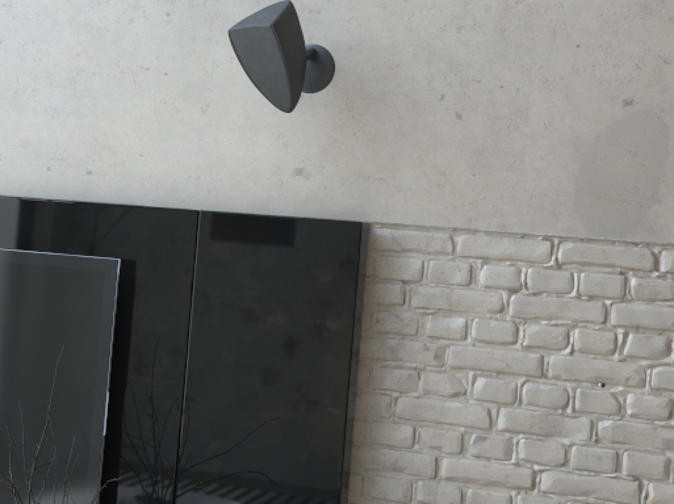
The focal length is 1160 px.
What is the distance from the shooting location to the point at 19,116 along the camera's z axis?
3575mm

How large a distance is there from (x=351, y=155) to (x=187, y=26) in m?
0.64

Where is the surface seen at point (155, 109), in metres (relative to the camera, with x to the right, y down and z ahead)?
(-0.54, -0.43, 3.46)

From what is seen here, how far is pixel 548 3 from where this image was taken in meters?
3.18

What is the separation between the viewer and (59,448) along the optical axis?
11.0ft

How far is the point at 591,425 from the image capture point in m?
3.13

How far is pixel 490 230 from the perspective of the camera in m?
3.20

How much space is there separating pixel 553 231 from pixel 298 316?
2.42 ft

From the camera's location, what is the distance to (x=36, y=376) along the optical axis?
3.36m

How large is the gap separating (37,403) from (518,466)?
138cm

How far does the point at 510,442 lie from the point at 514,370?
0.20 meters

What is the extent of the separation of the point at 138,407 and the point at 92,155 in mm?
776

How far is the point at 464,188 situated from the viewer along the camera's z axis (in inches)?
127

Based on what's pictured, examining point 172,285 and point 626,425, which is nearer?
point 626,425

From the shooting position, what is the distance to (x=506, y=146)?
3.20m

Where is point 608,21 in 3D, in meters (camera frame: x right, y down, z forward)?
(0.73, -0.62, 3.13)

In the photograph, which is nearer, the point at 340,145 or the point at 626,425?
the point at 626,425

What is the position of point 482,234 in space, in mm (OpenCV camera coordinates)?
(402, -50, 3215)

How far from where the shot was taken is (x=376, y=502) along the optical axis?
10.7 feet

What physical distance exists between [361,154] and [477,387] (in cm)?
73
